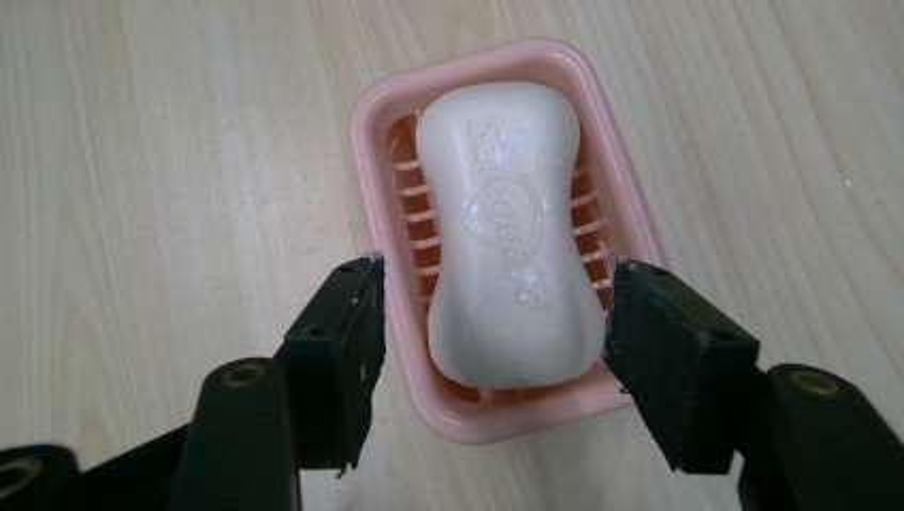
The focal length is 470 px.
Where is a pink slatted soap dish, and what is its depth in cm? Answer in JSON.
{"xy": [374, 133], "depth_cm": 15.3}
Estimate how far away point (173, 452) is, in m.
0.062
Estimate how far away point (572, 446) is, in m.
0.162
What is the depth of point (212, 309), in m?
0.179
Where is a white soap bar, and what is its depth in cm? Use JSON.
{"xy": [506, 239], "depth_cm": 12.8}
